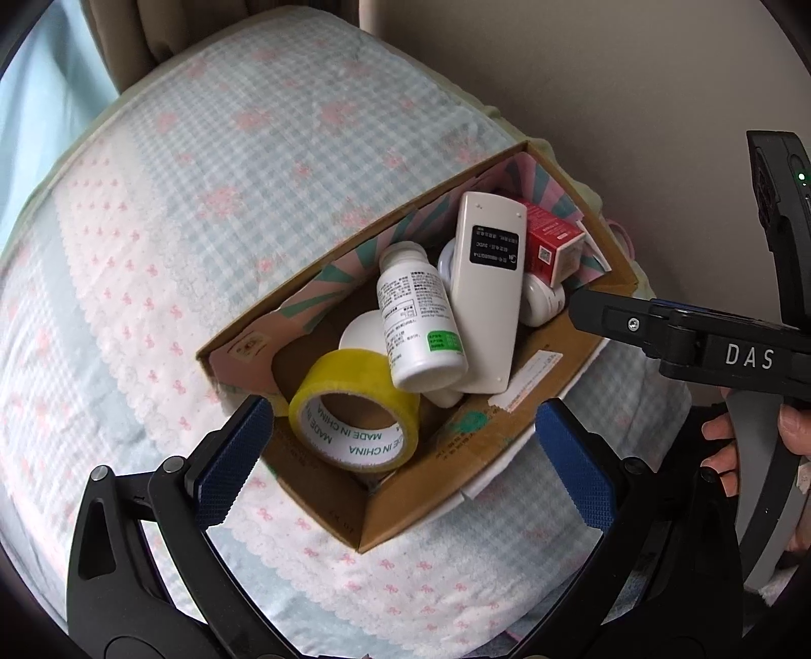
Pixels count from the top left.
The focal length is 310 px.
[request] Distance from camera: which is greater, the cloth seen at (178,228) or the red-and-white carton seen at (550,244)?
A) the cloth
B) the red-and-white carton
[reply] A)
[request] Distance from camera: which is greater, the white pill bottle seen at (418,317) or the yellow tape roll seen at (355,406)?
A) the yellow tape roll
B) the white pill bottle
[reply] A)
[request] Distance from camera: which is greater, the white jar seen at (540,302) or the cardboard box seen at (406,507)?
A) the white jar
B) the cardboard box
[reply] A)
